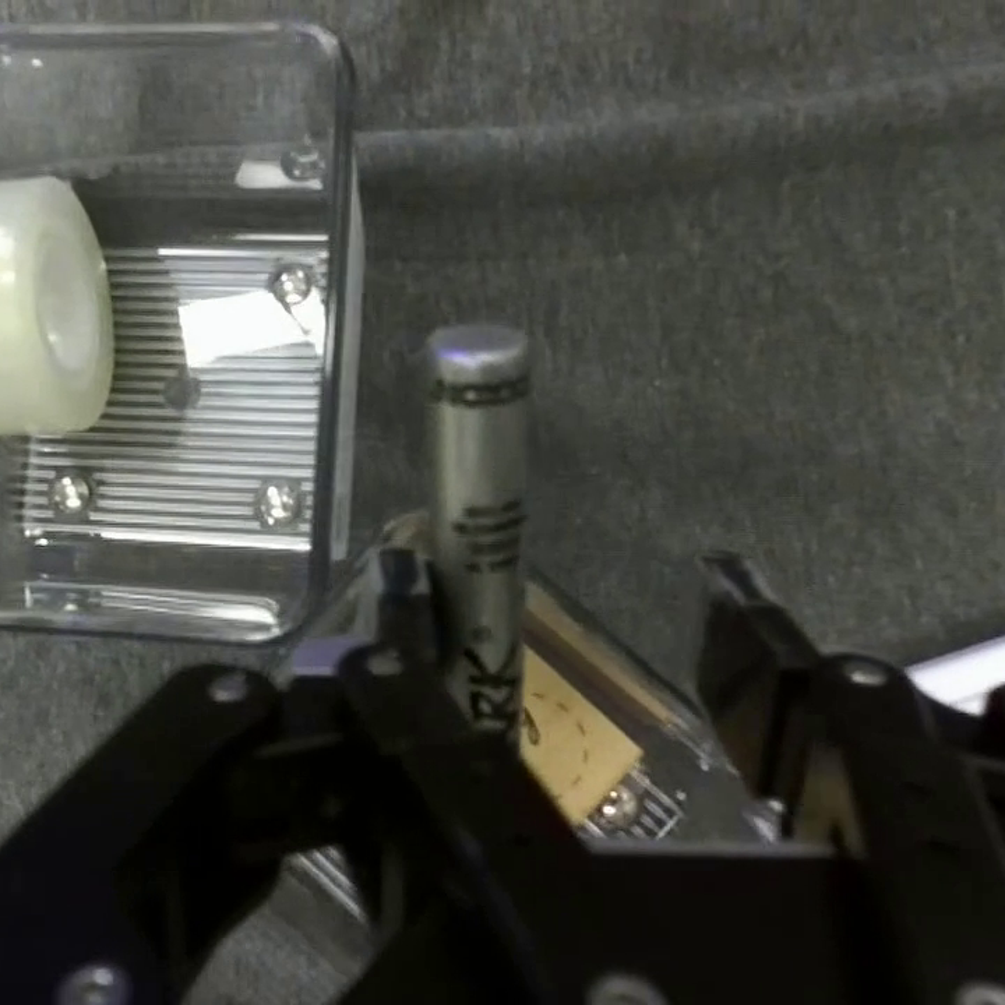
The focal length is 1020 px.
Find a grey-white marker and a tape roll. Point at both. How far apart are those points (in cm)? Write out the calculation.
Grey-white marker: at (482, 461), depth ≈ 14.4 cm
Tape roll: at (17, 307), depth ≈ 20.0 cm
Difference across the image ≈ 9.1 cm
Depth difference = 20.0 − 14.4 = 5.6 cm
Distance = √(difference across the image² + depth difference²) = √(9.1² + 5.6²) = 10.7 cm
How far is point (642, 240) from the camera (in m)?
0.244
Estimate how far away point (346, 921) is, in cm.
23.7
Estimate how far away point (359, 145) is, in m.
0.247
